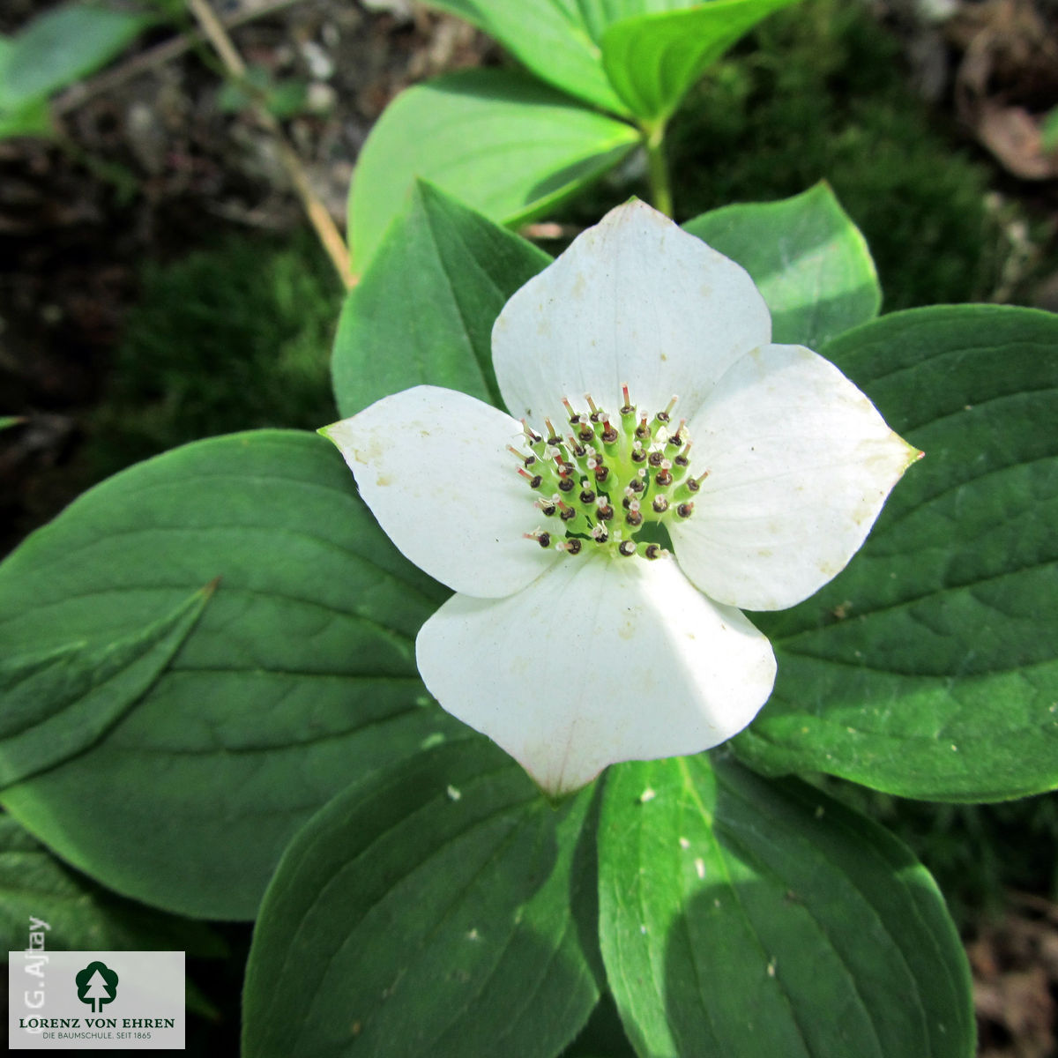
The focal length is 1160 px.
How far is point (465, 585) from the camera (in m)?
0.06
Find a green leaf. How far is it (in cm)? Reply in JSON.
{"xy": [480, 150], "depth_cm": 9.6}
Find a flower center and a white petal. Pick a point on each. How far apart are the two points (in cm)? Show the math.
Flower center: pixel (608, 480), depth ≈ 6.4 cm
White petal: pixel (597, 666), depth ≈ 5.8 cm
Gap in the image plane ≈ 1.0 cm
Depth gap = 6.4 - 5.8 = 0.6 cm
Straight-line distance = √(gap in the image plane² + depth gap²) = √(1.0² + 0.6²) = 1.2 cm
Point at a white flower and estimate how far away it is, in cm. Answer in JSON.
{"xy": [598, 566], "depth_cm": 6.2}
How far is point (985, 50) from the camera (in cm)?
11.9
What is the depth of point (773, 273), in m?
0.07
